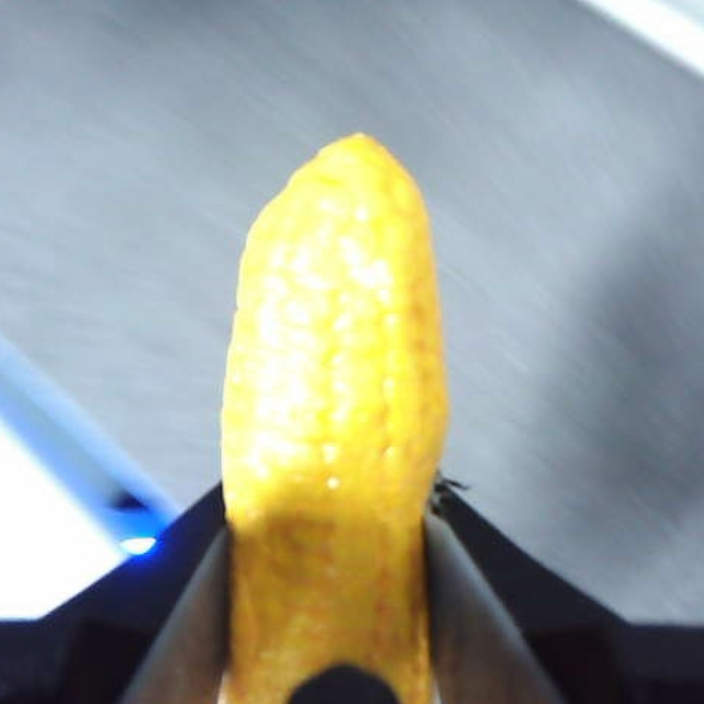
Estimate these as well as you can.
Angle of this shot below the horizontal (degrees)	78
